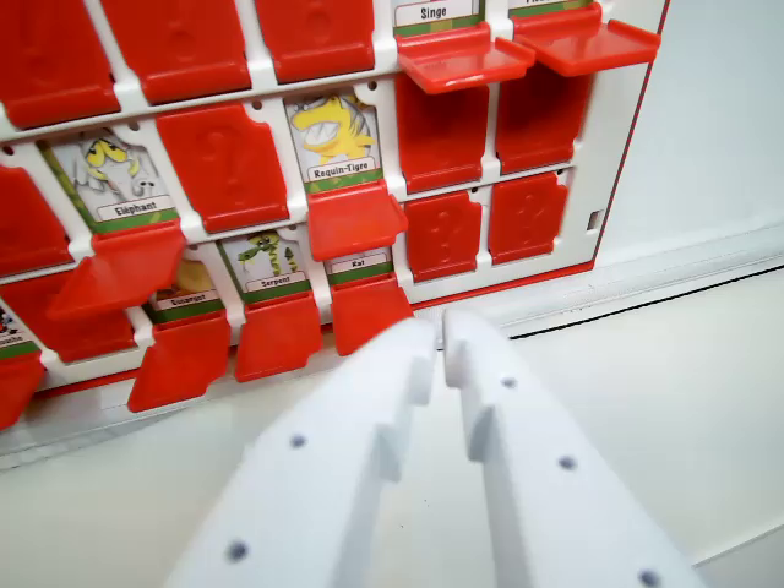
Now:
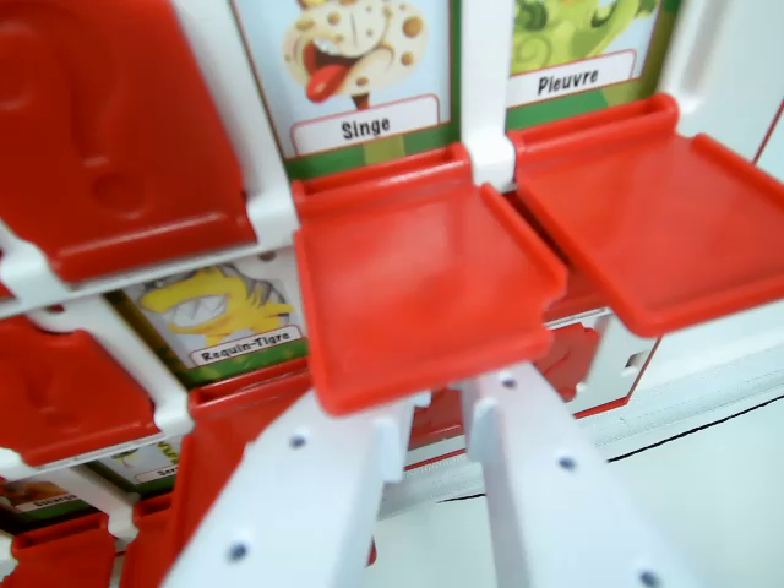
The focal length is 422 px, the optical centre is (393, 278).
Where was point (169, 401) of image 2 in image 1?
[297, 195]
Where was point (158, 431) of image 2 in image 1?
[288, 217]
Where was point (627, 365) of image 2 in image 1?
[589, 225]
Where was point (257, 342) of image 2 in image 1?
[348, 167]
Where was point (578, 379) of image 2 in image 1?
[554, 233]
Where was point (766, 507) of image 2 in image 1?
[707, 374]
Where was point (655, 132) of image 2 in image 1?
[589, 20]
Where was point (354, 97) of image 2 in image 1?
out of view
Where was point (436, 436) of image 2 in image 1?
[455, 270]
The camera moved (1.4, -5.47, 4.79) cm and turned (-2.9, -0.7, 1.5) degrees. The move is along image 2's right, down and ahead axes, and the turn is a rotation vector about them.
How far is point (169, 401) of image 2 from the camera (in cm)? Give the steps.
Same point in image 1: (297, 195)
Lens distortion: small
Corrected for the turn = (297, 195) rotated by (2.9, 0.7, -1.5) degrees = (299, 175)
Shift in y = 175 − 401 = -226 px
Pixels from centre = 175 − 278 = -103 px
Depth = (focal length × move down − pixels from centre × move ahead) ÷ shift = (422 × (-5.47) − (-103) × 4.79) ÷ (-226) = (-2308.34 − (-493.37)) ÷ (-226) = -1814.97 ÷ (-226) = 8.0 cm
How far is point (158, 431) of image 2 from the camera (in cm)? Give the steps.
Same point in image 1: (288, 217)
Lens distortion: small
Corrected for the turn = (288, 217) rotated by (2.9, 0.7, -1.5) degrees = (291, 198)
Shift in y = 198 − 431 = -233 px
Pixels from centre = 198 − 278 = -80 px
Depth = (focal length × move down − pixels from centre × move ahead) ÷ shift = (422 × (-5.47) − (-80) × 4.79) ÷ (-233) = (-2308.34 − (-383.2)) ÷ (-233) = -1925.14 ÷ (-233) = 8.3 cm
